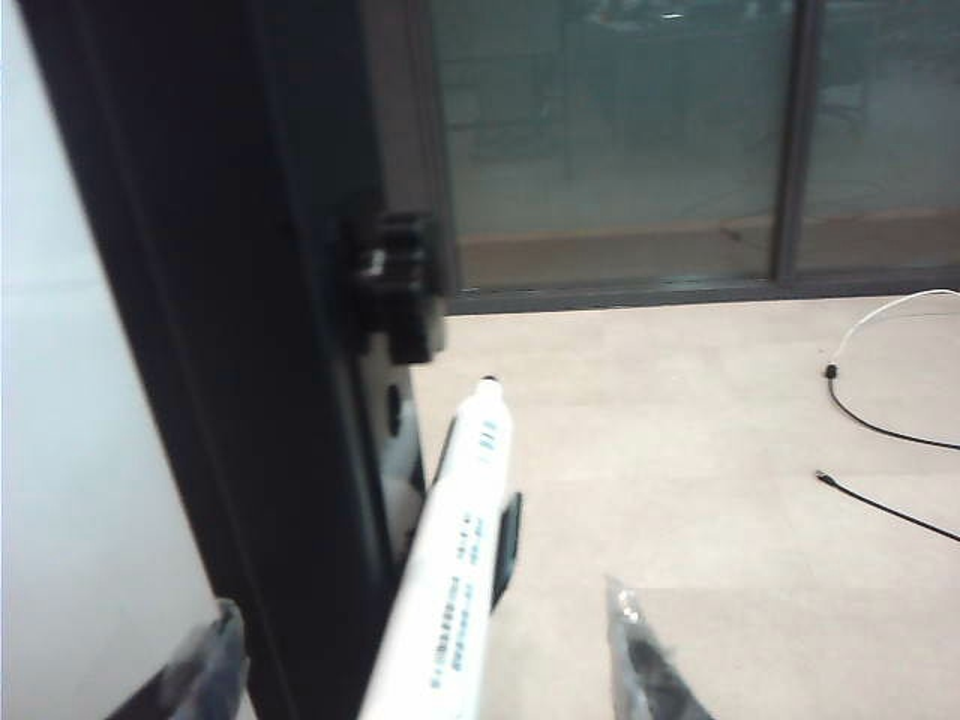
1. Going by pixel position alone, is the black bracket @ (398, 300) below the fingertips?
no
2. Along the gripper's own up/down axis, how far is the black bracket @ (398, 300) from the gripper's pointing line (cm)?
up 4.2 cm
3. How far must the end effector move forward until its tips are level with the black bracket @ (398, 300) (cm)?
1.7 cm
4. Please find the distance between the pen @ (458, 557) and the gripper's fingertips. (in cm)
1.7 cm
